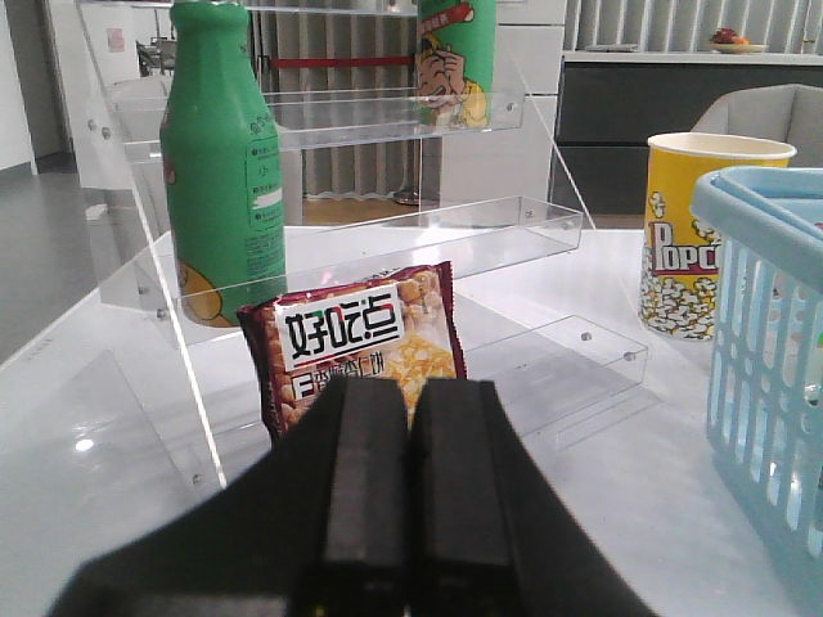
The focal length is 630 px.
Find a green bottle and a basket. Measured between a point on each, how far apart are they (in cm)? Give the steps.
Green bottle: at (228, 154), depth ≈ 34.6 cm
Basket: at (772, 348), depth ≈ 33.6 cm
Difference across the image ≈ 30.9 cm
Depth difference = 34.6 - 33.6 = 1.0 cm
Straight-line distance = sqrt(difference across the image^2 + depth difference^2) = sqrt(30.9^2 + 1.0^2) = 30.9 cm
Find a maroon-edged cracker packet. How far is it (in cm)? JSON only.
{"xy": [354, 348], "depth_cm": 37.0}
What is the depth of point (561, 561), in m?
0.070
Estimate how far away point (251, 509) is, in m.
0.072
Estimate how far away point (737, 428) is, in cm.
38.2
